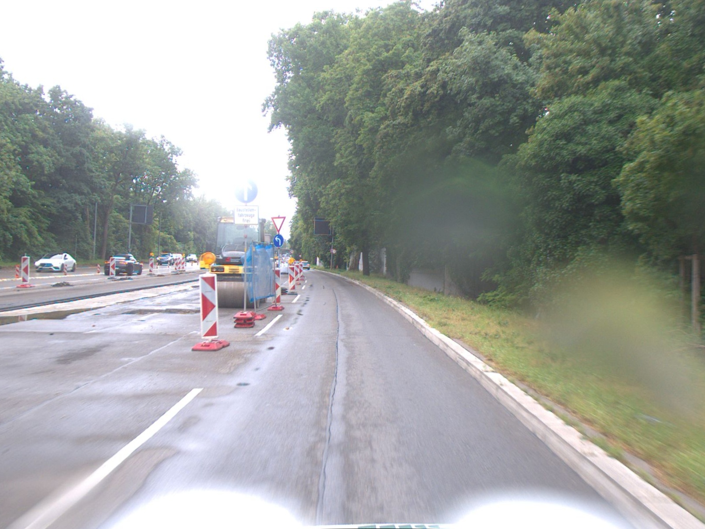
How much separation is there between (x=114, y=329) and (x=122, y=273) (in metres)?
30.3

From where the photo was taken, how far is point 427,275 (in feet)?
143

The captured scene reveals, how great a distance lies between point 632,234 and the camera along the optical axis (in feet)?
48.4

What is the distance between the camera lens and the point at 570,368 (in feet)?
29.1

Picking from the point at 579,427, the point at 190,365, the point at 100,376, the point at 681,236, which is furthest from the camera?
the point at 681,236

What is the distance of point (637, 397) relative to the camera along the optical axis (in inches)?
278

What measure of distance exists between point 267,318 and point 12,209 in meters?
48.7

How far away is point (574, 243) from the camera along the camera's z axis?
15674 mm

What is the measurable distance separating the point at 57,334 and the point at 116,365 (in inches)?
184

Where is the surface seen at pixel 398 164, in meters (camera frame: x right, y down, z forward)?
(2.16, -4.44, 33.17)

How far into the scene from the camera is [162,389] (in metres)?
8.43

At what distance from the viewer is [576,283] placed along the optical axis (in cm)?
1636

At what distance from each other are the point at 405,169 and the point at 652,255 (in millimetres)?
18812

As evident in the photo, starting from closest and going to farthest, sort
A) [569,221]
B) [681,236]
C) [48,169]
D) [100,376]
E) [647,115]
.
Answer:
[100,376] → [647,115] → [681,236] → [569,221] → [48,169]

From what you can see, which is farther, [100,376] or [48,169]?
[48,169]

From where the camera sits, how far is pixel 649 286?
47.2 ft

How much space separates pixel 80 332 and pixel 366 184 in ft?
154

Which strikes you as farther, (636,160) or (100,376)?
(636,160)

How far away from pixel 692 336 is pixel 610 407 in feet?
18.5

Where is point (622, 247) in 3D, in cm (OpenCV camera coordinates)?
(570, -35, 1485)

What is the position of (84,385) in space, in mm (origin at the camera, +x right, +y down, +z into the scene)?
(-3249, 1395, 8757)

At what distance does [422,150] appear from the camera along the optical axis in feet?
105

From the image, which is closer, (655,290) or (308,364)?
(308,364)
